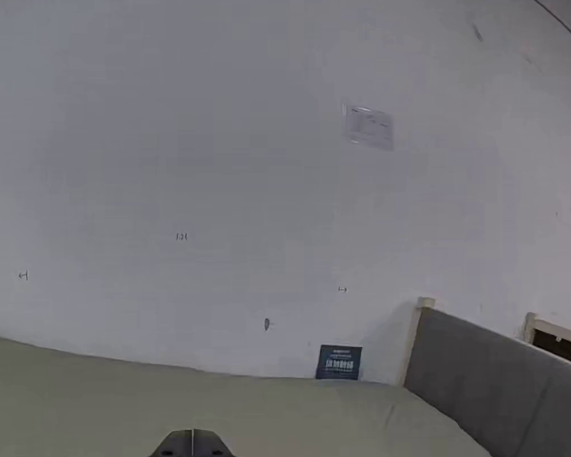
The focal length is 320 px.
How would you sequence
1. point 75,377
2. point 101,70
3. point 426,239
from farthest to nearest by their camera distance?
1. point 426,239
2. point 101,70
3. point 75,377

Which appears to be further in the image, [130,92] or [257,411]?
[130,92]

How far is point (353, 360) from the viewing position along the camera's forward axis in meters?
1.194

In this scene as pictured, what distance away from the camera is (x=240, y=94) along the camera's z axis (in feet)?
3.799

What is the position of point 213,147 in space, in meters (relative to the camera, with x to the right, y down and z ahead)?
(-0.246, -0.296, 1.125)

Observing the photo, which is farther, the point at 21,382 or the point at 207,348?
the point at 207,348

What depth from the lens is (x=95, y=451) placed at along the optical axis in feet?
1.440

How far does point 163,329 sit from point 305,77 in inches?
43.67

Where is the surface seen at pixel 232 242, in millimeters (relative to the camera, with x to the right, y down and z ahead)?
(-183, 47, 1122)

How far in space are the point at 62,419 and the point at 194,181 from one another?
86.4cm

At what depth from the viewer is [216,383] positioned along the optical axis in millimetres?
917

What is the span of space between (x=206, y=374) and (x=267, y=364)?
0.245 m

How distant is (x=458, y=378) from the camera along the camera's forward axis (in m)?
0.845

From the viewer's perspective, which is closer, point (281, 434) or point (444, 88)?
point (281, 434)

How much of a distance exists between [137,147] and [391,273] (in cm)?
106.6

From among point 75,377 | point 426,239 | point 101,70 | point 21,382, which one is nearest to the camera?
point 21,382

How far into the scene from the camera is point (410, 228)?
1.276m

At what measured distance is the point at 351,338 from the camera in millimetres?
1198

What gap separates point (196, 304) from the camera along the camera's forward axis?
1.080 meters

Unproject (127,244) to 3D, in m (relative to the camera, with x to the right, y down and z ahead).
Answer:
(-0.552, 0.046, 1.041)

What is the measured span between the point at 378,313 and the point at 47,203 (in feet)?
4.441

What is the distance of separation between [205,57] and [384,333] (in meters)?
1.274

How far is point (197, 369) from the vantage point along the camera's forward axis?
3.487 feet
